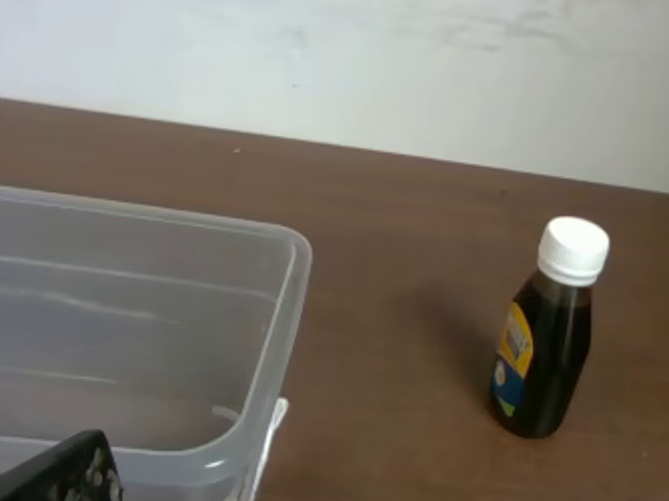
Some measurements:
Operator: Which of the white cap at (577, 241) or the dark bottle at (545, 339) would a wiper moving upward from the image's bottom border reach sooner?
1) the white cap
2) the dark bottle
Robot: 2)
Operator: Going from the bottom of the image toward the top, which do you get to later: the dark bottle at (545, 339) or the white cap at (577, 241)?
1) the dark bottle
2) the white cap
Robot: 2)
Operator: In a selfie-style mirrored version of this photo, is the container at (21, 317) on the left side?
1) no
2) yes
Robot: 1)
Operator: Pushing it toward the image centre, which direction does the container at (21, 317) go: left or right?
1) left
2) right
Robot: 2)
